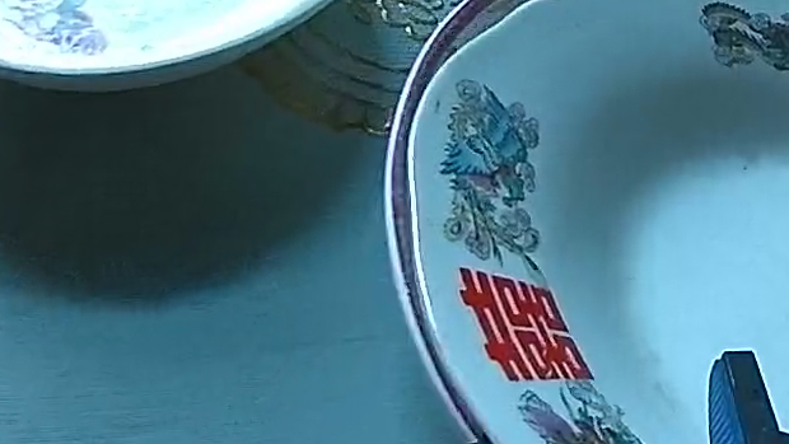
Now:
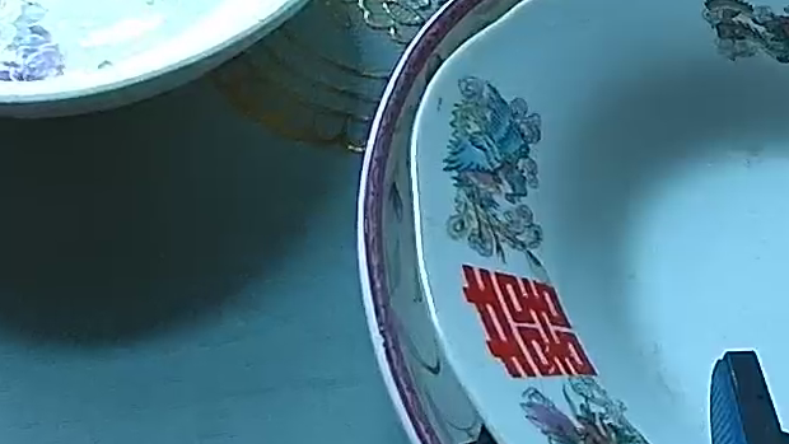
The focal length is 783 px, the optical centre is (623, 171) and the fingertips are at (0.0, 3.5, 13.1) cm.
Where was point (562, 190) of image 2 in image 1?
[559, 194]
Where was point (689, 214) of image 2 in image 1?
[686, 218]
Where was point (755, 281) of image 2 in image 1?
[751, 284]
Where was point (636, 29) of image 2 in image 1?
[634, 35]
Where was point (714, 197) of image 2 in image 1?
[711, 201]
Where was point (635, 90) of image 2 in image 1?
[633, 95]
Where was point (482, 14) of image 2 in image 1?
[489, 16]
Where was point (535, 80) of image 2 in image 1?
[533, 85]
